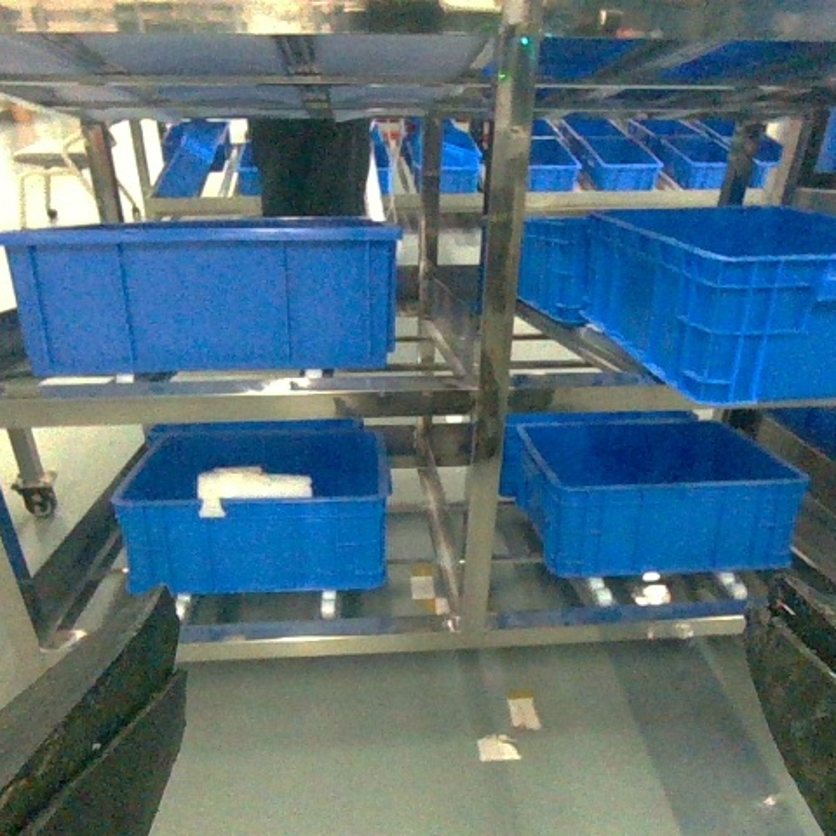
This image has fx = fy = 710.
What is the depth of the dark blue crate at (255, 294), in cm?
84.8
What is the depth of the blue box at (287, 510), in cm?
107.2
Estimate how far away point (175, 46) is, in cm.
72.8
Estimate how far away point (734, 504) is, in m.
1.14
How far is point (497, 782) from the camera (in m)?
1.15
